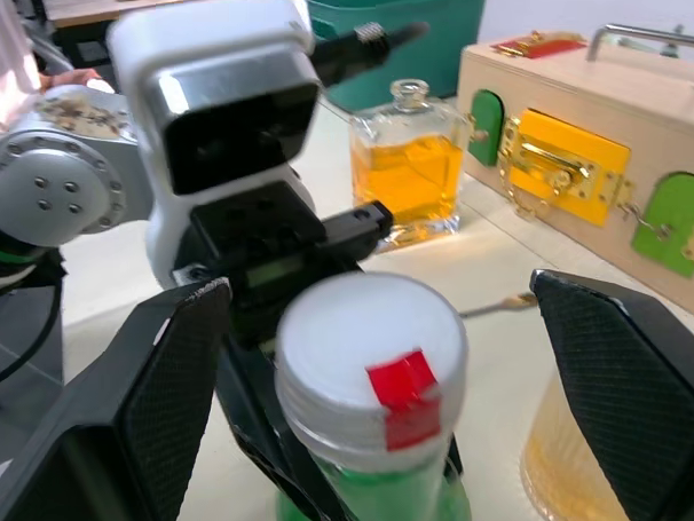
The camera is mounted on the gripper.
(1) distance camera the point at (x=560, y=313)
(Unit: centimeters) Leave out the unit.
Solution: 9.1
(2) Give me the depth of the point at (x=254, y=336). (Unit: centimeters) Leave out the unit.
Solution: 13.5
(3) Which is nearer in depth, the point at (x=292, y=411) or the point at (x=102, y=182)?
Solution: point at (x=292, y=411)
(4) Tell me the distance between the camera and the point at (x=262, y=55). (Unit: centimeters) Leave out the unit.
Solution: 10.4
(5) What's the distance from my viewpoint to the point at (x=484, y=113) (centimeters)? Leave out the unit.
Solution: 45.2
